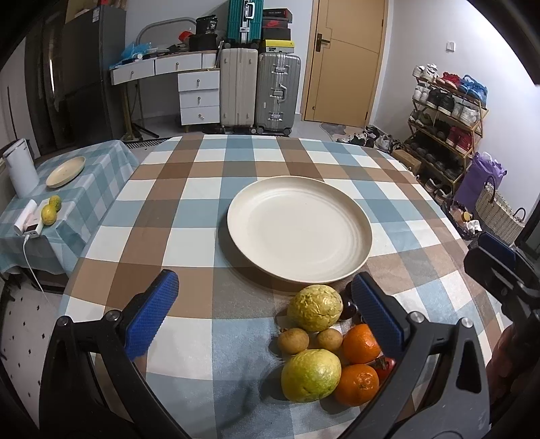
**Question:** How far do you reckon the spot at pixel [214, 298] is from the spot at pixel [431, 258], in millimetres? A rough figure will do. Don't use digits.
**Answer:** Three hundred seventy-eight millimetres.

**Question:** camera distance: the spot at pixel [431, 258] less than the spot at pixel [336, 341]? Return a boolean.
**Answer:** False

**Question:** How far apart are the spot at pixel [252, 294] and the spot at pixel [287, 351] in real space, point to point, in millimetres? A rough figure will do. Don't use digits.
**Answer:** Eighty-six millimetres.

**Question:** Please estimate how far the spot at pixel [294, 219] lies from the spot at pixel [439, 261]. Measure in millimetres. A rough figure will do. Don't use digits.
**Answer:** Three hundred three millimetres.

**Question:** From the camera's viewpoint, is the spot at pixel [214, 298] closer in than the spot at pixel [294, 219]? Return a boolean.
**Answer:** True

